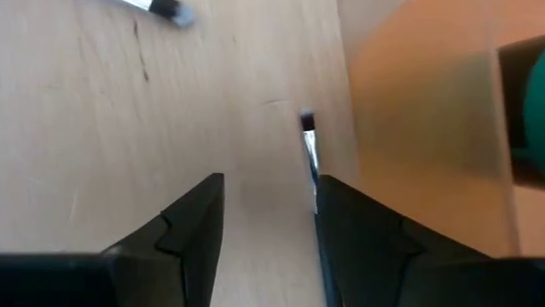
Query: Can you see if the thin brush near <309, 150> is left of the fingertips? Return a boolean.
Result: false
